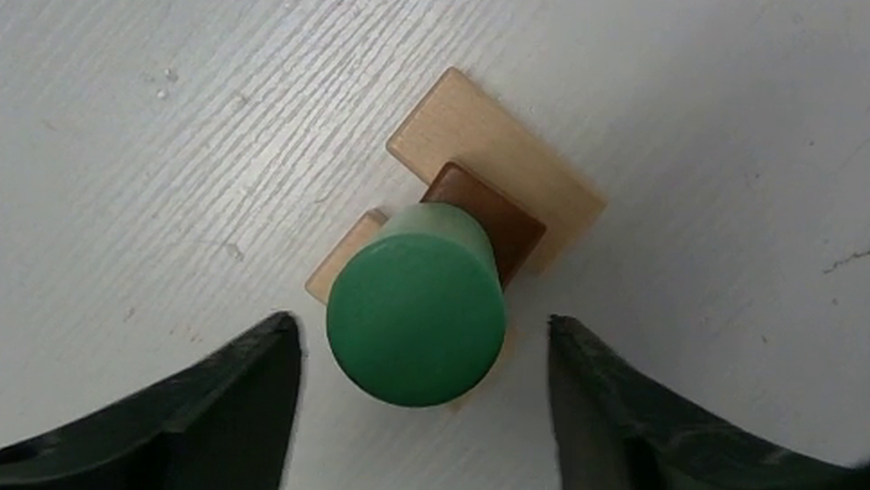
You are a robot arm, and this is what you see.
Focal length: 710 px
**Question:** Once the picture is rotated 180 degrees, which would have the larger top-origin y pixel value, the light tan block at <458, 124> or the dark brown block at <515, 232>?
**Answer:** the light tan block

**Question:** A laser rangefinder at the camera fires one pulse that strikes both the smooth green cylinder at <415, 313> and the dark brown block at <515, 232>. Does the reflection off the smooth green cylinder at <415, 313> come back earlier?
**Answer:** yes

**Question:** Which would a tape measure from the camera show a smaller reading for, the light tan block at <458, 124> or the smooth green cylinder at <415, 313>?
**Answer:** the smooth green cylinder

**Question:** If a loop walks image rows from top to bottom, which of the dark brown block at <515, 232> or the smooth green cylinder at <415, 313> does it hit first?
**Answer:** the dark brown block

